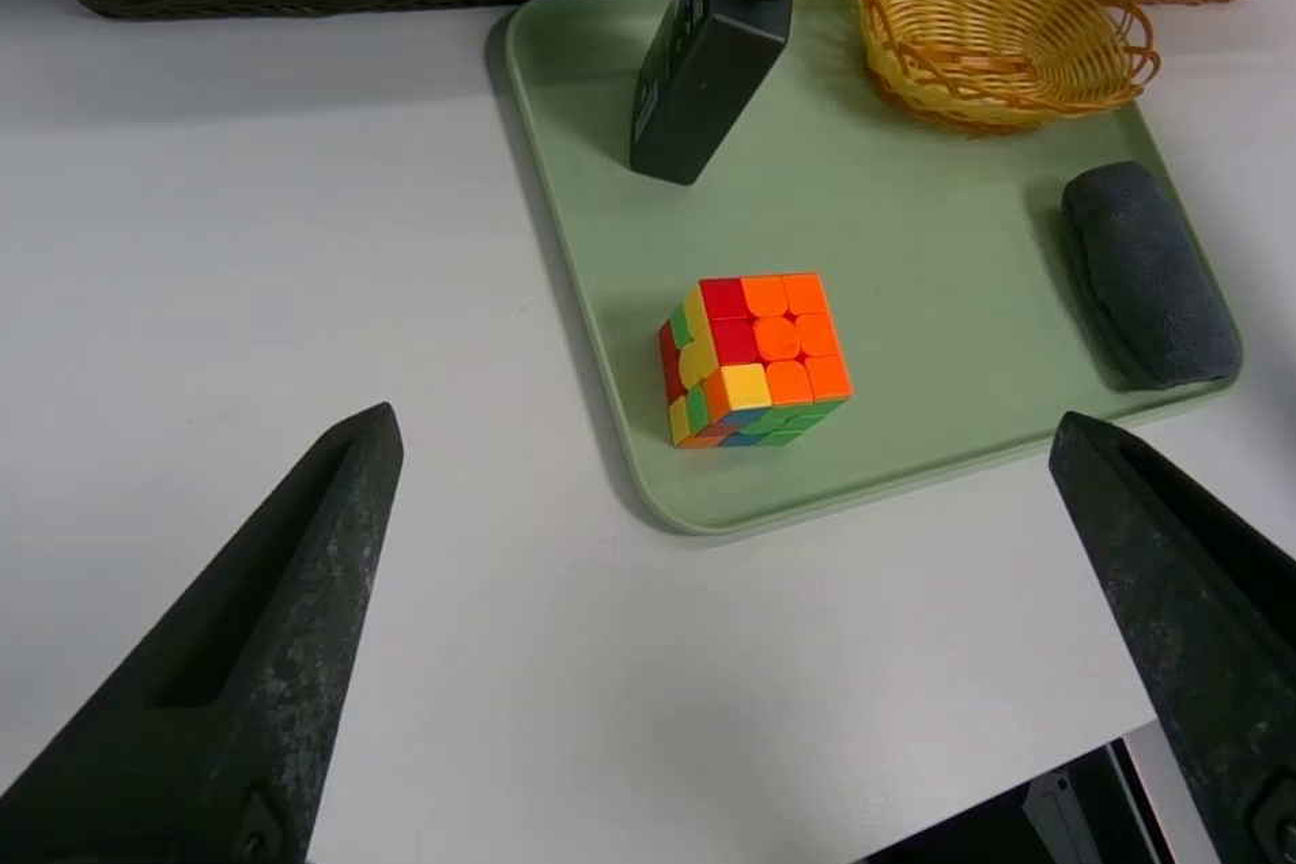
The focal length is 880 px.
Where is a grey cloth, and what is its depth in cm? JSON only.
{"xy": [1162, 314], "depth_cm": 44.0}
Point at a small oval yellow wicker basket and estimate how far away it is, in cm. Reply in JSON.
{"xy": [998, 53], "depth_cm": 49.4}
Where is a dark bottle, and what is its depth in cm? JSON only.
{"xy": [714, 53], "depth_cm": 33.5}
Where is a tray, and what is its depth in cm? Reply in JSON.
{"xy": [847, 192], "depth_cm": 45.0}
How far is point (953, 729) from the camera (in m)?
0.384
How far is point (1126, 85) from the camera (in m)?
0.478
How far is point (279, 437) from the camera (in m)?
0.332
